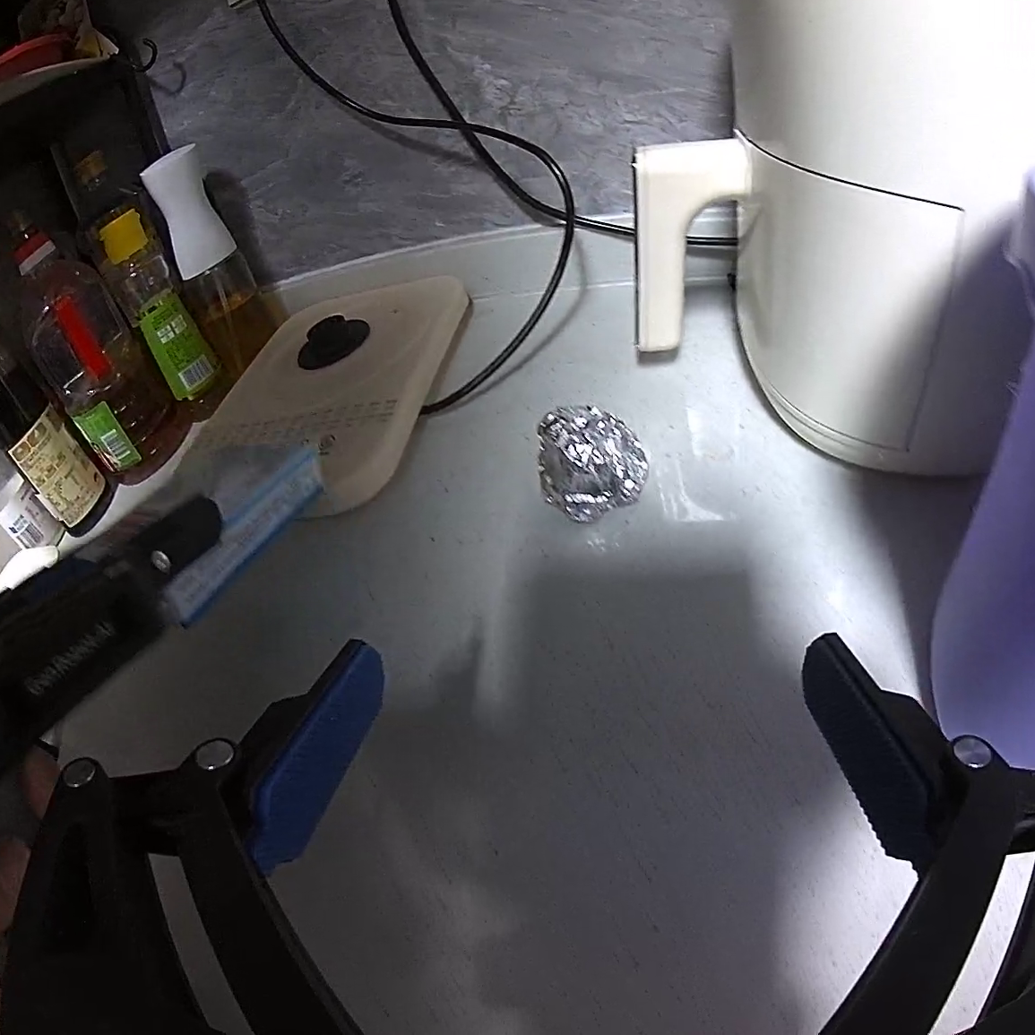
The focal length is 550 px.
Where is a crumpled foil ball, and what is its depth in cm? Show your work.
Position in the image: (591, 462)
Endpoints: (592, 405), (592, 522)
Apparent size = 522 - 405 = 117 px
Physical size ≈ 5.3 cm
Distance = focal length × physical size / apparent size = 550 × 5.3 / 117 = 24.9 cm
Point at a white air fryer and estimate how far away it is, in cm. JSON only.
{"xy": [932, 185], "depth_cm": 13.4}
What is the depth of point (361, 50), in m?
0.272
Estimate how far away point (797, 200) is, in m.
0.179
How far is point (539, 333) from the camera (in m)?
0.366
